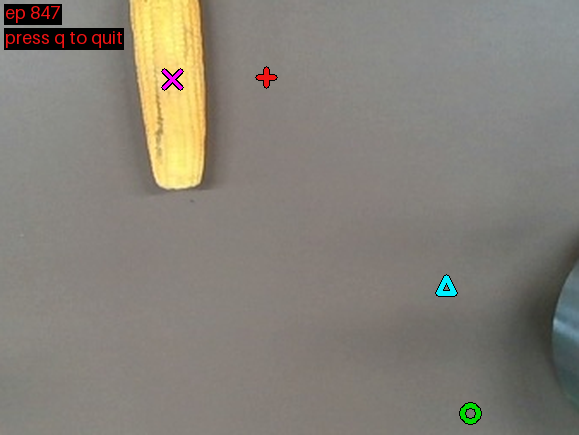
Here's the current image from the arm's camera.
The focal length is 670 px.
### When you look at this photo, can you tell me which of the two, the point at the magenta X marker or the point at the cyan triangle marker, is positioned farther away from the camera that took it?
The point at the cyan triangle marker

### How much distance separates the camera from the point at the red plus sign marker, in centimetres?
About 52.1 cm

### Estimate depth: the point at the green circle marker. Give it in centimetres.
About 58.6 cm

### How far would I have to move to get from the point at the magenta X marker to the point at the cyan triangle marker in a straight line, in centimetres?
About 27.8 cm

